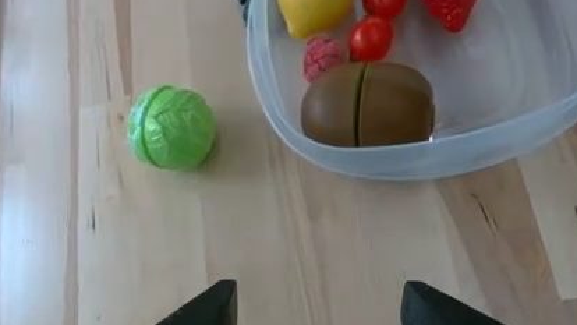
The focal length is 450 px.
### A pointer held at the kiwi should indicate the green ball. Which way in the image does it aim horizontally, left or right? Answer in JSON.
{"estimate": "left"}

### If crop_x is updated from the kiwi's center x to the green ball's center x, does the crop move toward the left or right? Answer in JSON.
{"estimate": "left"}

